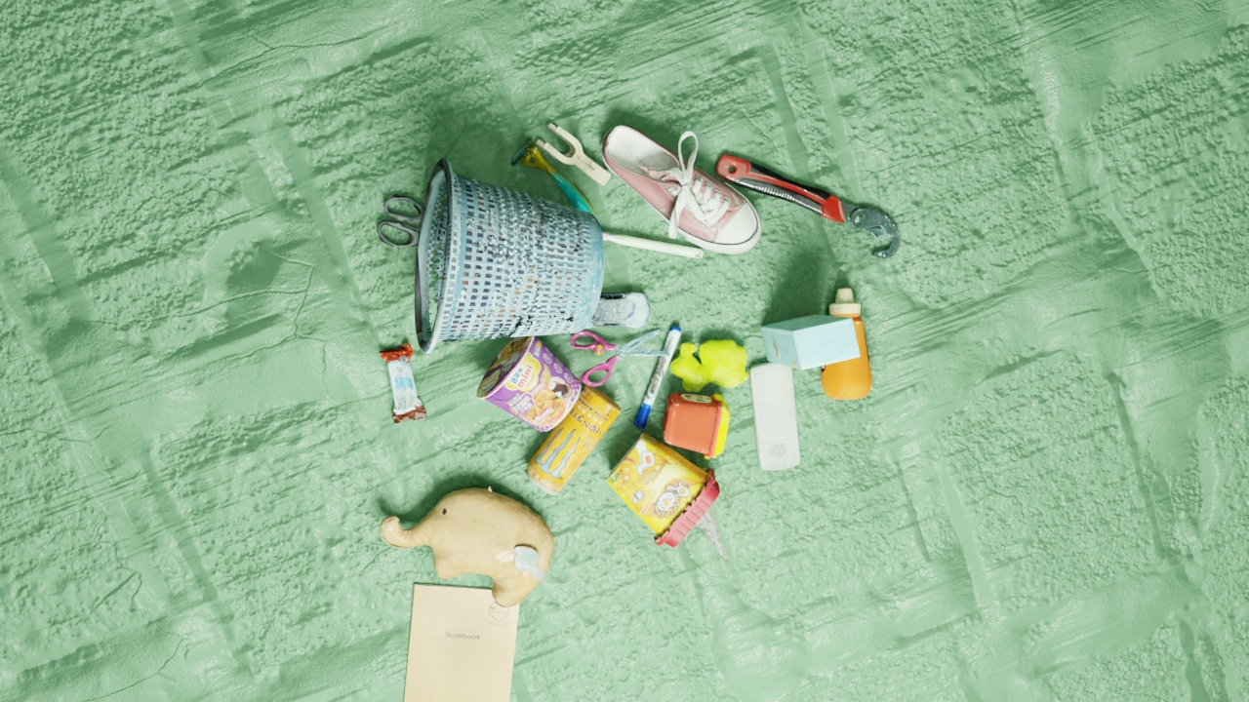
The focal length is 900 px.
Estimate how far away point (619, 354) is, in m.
1.167
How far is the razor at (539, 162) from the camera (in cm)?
114.5
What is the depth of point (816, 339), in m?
1.108
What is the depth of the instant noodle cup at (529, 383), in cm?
114.9
